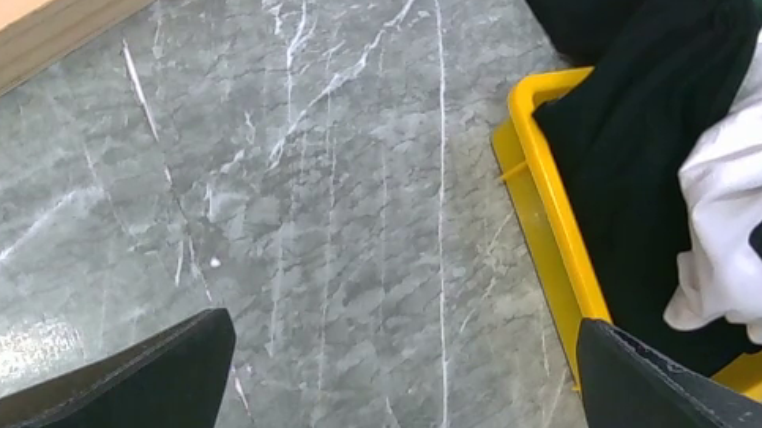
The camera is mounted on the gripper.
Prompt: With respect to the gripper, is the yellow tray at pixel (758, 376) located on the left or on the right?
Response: right

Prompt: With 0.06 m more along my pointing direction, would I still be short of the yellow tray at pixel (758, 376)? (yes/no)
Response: yes

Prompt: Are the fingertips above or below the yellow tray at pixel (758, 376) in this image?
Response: above

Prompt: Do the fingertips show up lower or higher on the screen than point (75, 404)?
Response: higher

